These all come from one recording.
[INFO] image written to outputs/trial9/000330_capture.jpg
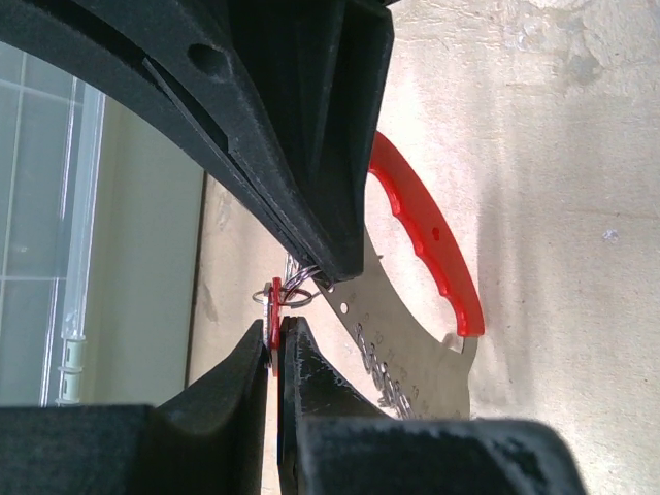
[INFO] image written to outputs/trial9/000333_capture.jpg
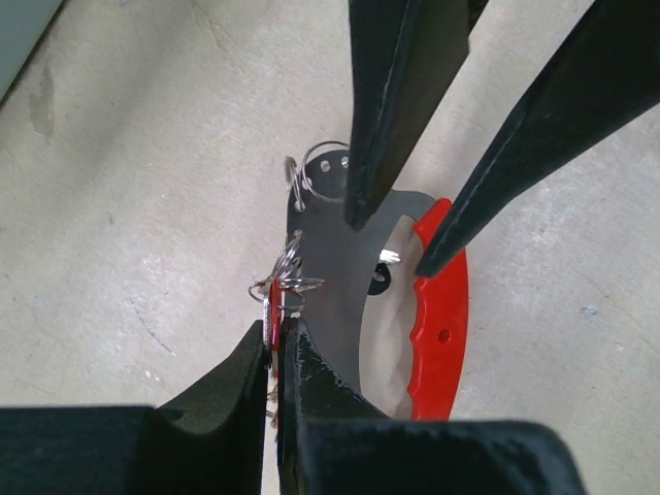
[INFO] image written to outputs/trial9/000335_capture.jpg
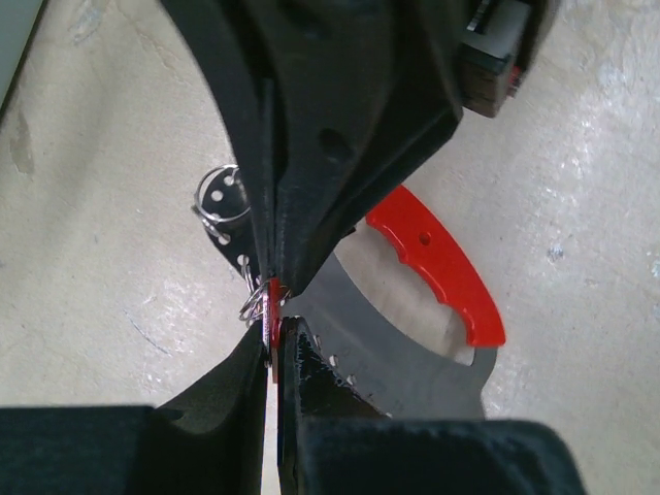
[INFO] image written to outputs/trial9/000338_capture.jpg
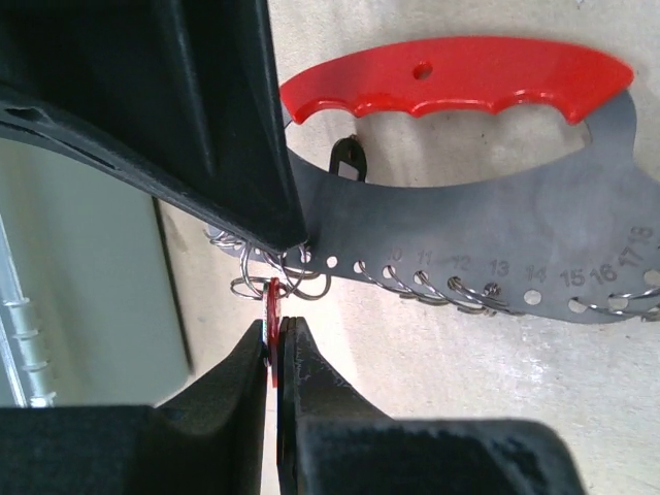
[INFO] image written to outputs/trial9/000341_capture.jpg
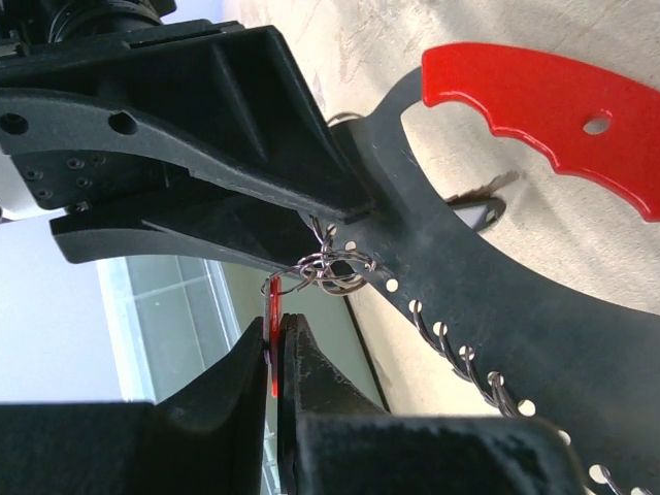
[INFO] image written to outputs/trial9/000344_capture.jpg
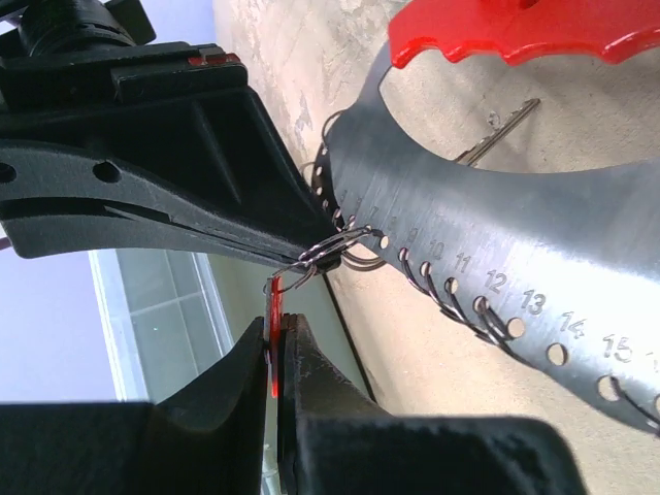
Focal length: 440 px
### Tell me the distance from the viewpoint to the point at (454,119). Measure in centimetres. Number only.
19.9

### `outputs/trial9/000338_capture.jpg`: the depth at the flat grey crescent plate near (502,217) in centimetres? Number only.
13.9

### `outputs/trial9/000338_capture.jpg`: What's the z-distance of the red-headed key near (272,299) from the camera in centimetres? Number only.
13.1

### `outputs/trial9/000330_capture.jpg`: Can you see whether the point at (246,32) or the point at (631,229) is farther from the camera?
point at (631,229)

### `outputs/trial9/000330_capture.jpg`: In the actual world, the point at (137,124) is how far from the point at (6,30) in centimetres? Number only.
21.4

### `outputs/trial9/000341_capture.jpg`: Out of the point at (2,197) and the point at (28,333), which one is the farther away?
point at (28,333)

